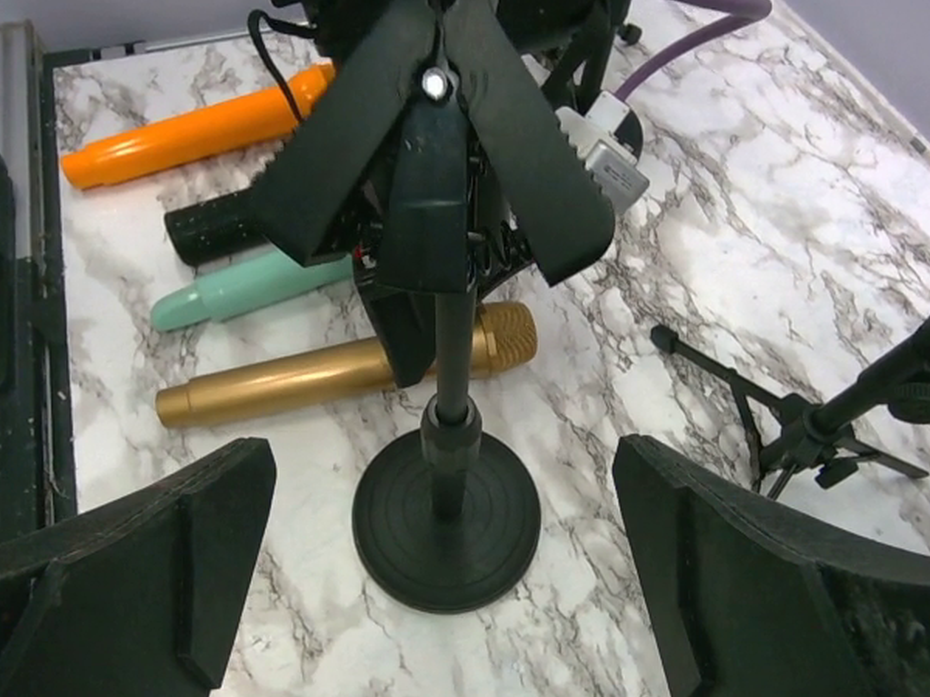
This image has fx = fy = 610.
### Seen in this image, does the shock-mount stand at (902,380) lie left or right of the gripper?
right

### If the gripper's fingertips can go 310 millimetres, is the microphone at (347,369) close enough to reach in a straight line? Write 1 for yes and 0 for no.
1

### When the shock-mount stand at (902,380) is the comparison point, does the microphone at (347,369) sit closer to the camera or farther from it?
farther

